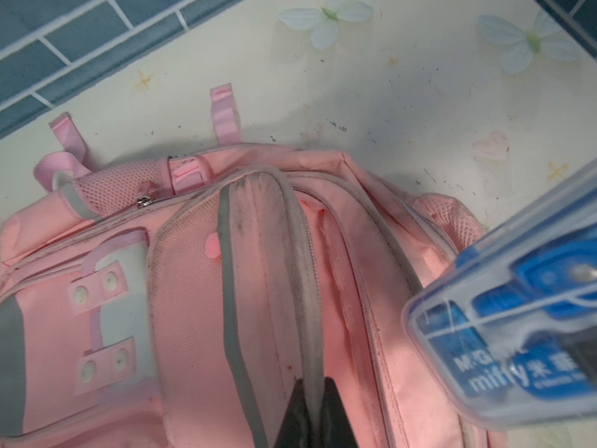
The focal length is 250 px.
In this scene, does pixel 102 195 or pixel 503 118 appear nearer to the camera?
pixel 102 195

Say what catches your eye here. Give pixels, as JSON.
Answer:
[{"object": "pocket", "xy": [336, 310]}]

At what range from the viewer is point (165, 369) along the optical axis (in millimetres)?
170

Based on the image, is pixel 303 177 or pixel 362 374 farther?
pixel 303 177

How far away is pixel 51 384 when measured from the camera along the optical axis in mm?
197

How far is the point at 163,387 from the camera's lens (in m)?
0.17

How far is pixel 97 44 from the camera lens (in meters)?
0.36

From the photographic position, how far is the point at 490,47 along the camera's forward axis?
29.5 centimetres

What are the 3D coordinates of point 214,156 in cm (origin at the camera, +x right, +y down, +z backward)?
(-7.4, -5.5, -23.3)

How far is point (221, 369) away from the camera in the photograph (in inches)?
6.33

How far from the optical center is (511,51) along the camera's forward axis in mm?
290

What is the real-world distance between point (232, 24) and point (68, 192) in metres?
0.27

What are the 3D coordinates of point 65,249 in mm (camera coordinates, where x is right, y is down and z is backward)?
(-196, 20, -223)

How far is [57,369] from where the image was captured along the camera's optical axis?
200mm

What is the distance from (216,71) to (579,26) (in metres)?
0.44

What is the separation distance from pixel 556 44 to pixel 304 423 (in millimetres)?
442

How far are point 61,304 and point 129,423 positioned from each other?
110mm

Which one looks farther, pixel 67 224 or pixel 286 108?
pixel 286 108
